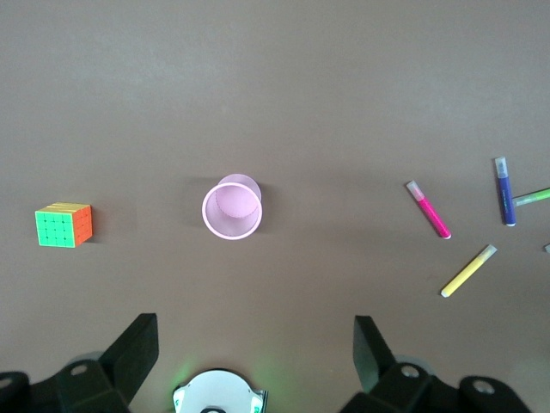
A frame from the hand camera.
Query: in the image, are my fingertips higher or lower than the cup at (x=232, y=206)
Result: lower
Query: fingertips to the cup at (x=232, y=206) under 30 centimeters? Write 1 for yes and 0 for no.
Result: 0
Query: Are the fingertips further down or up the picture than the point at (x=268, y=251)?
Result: down
